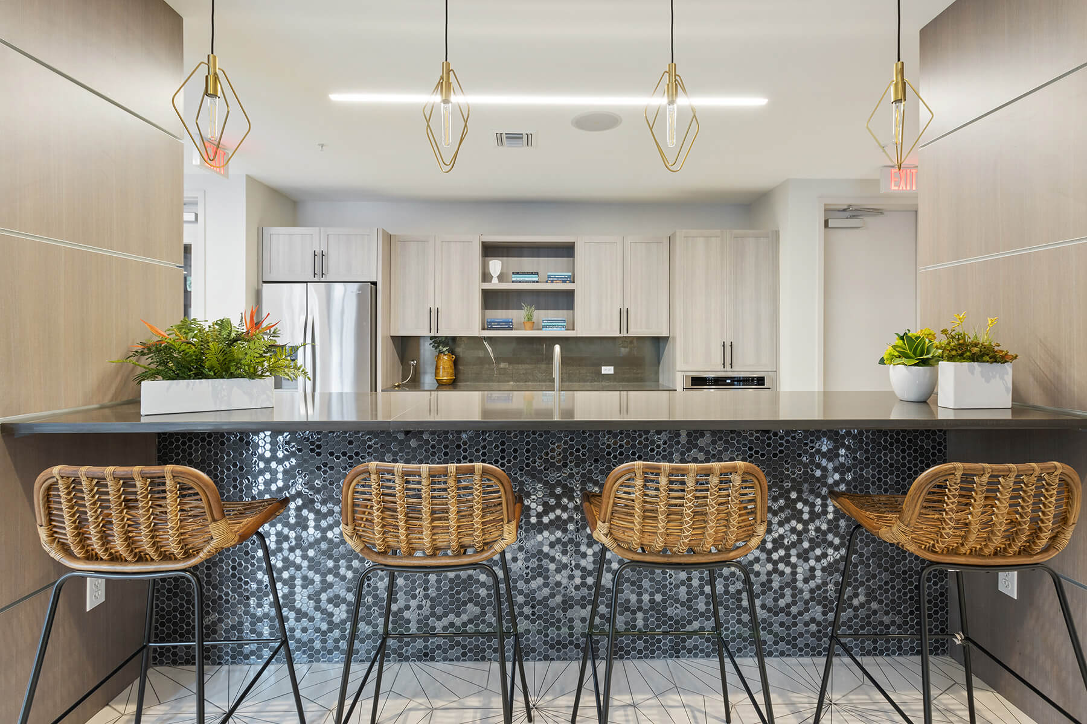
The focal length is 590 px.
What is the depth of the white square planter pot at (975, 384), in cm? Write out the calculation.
Edges: (938, 384), (1011, 385)
True size ≈ 22.8 cm
Size in pixels = √((1011 - 938)² + (385 - 384)²) = 73 px
Distance = focal length · true size / size in pixels = 590 · 22.8 / 73 = 184.3 cm
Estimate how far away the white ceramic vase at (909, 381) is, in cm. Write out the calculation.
Edges: (889, 378), (937, 378)
True size ≈ 16.5 cm
Size in pixels = 937 - 889 = 48 px
Distance = focal length · true size / size in pixels = 590 · 16.5 / 48 = 202.8 cm
